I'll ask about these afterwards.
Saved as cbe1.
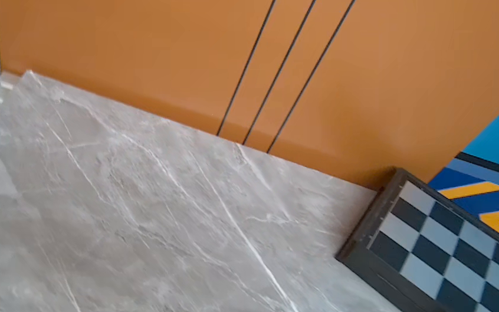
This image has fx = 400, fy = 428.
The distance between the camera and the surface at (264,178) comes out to 513 mm.
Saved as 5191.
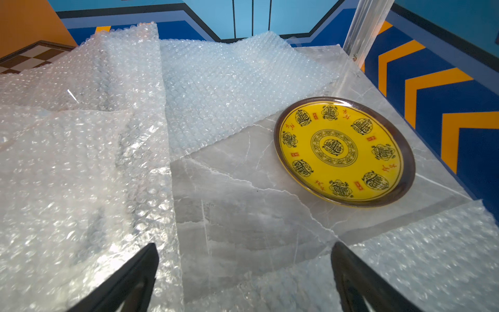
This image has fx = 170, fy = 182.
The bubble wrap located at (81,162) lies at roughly 166 mm from the camera.
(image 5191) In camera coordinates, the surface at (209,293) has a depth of 142 mm.
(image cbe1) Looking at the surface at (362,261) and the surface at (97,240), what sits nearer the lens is the surface at (97,240).
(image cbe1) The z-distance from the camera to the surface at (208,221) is 432 mm.
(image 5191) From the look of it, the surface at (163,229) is 148 mm from the camera.
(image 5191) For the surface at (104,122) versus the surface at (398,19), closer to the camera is the surface at (104,122).
